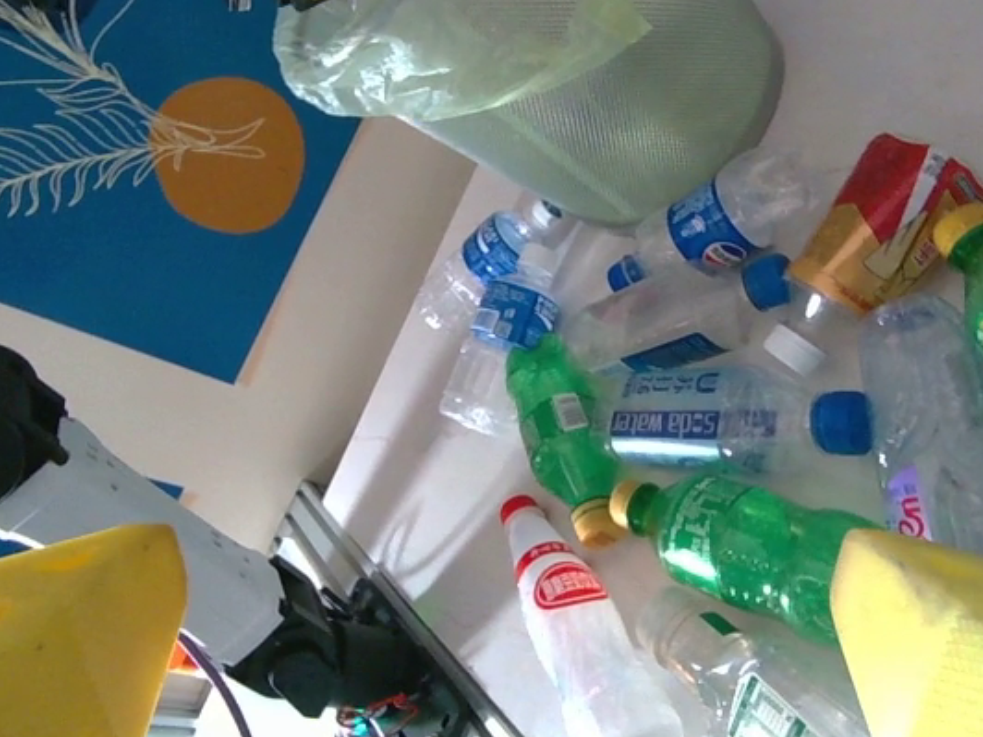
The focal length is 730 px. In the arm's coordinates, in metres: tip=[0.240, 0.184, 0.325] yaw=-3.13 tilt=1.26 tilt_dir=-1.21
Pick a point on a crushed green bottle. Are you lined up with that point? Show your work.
Crushed green bottle: pixel (573, 464)
Spot straight below the gripper: right of the picture
Offset right in the picture ~ -0.221 m
Offset up in the picture ~ 0.168 m
Picture right, in the arm's axes = (cos(yaw), sin(yaw)) = (cos(-3.13), sin(-3.13)) = (-1.000, -0.012)
Picture up, in the arm's axes = (-sin(yaw), cos(yaw)) = (0.012, -1.000)
Move = offset right * picture right + offset up * picture up = -0.221 * (-1.000, -0.012) + 0.168 * (0.012, -1.000) = (0.223, -0.165) m
Target = tip + move = (0.240, 0.184) + (0.223, -0.165) = (0.463, 0.019) m
Distance to move = sqrt(0.223**2 + (-0.165)**2) = 0.277 m
Lined up (within 0.02 m)? 0.277 >= 0.02, so no
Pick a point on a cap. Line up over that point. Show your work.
Cap: pixel (841, 418)
Spot straight below the gripper: right of the picture
Offset right in the picture ~ -0.050 m
Offset up in the picture ~ 0.138 m
Picture right, in the arm's axes = (cos(yaw), sin(yaw)) = (cos(-3.13), sin(-3.13)) = (-1.000, -0.012)
Picture up, in the arm's axes = (-sin(yaw), cos(yaw)) = (0.012, -1.000)
Move = offset right * picture right + offset up * picture up = -0.050 * (-1.000, -0.012) + 0.138 * (0.012, -1.000) = (0.052, -0.137) m
Target = tip + move = (0.240, 0.184) + (0.052, -0.137) = (0.292, 0.047) m
Distance to move = sqrt(0.052**2 + (-0.137)**2) = 0.147 m
Lined up already (within 0.02 m)? 0.147 >= 0.02, so no
